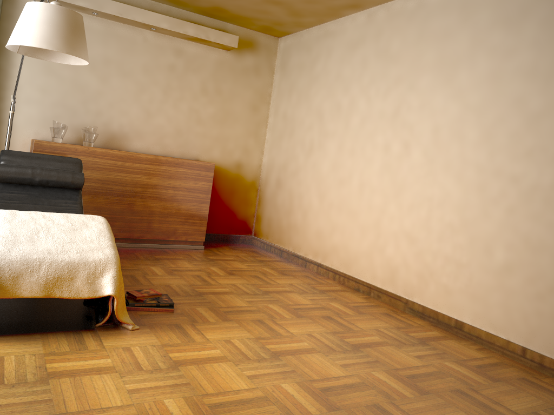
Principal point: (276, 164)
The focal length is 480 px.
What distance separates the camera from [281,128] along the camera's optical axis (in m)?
5.41

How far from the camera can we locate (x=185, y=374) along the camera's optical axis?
2046mm

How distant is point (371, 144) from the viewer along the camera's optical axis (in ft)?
13.4

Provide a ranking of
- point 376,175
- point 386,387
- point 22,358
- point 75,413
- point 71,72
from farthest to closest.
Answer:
point 71,72 > point 376,175 > point 386,387 > point 22,358 > point 75,413

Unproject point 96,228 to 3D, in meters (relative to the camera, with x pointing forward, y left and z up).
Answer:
(2.63, 0.99, -0.35)

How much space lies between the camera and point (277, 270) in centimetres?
436

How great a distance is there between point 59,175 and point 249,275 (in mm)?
1694

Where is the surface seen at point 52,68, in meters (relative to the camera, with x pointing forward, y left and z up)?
(4.50, 2.11, 0.90)

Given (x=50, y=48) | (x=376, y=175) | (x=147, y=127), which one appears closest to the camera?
(x=50, y=48)

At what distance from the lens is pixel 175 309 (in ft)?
9.46

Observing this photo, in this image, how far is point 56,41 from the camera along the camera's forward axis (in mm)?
2656

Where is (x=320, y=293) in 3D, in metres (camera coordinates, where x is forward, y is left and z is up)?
(3.76, -0.34, -1.01)

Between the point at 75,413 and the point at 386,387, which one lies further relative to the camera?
the point at 386,387

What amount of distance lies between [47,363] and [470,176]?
2661 millimetres

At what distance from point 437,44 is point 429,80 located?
274 millimetres

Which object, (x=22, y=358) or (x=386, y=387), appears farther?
(x=386, y=387)

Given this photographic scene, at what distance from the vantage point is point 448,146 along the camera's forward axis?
11.1 feet

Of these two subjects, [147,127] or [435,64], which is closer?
[435,64]

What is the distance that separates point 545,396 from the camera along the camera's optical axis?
2.33m

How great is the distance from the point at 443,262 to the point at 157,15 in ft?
11.4

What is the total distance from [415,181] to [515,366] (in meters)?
1.40

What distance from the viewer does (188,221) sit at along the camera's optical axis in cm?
480

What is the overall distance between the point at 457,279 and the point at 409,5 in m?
2.18
